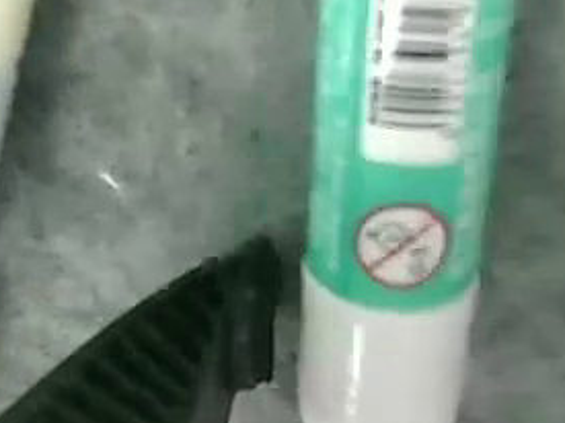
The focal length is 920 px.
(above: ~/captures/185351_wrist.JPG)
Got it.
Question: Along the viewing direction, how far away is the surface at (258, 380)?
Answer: 117 millimeters.

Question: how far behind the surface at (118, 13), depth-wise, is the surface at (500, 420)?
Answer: 24 millimeters.

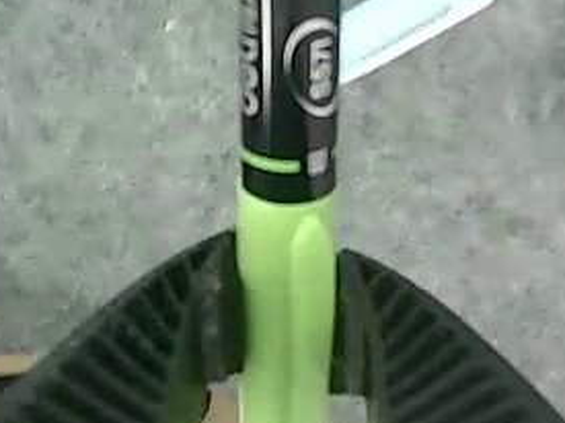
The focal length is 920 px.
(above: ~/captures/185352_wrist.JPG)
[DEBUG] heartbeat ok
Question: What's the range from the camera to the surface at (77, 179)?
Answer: 226 millimeters.

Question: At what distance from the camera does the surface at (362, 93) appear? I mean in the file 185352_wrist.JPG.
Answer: 209 millimeters.

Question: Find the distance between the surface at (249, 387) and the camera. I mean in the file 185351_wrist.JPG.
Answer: 117 millimeters.

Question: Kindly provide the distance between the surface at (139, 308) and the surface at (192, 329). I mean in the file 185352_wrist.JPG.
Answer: 7 millimeters.

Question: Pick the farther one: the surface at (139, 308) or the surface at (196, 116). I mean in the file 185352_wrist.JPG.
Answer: The surface at (196, 116).

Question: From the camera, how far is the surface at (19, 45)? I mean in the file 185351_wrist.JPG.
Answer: 99 millimeters.

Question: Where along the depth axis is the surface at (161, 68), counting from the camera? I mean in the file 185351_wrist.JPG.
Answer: 104 millimeters.

